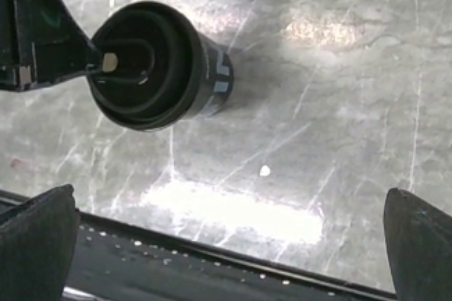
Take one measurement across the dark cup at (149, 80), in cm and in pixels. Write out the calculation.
Real size ≈ 8.6 cm
Edges: (115, 121), (194, 27)
Size in the image = √((194 - 115)² + (121 - 27)²) = 123 px
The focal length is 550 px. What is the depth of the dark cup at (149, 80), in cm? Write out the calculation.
Depth = focal length × real size / size in the image = 550 × 8.6 / 123 = 38.5 cm
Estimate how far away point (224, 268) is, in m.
0.467
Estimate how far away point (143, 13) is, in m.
0.365
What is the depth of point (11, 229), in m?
0.111
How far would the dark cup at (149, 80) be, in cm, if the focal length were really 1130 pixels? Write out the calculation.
Depth = focal length × real size / size in the image = 1130 × 8.6 / 123 = 79.0 cm
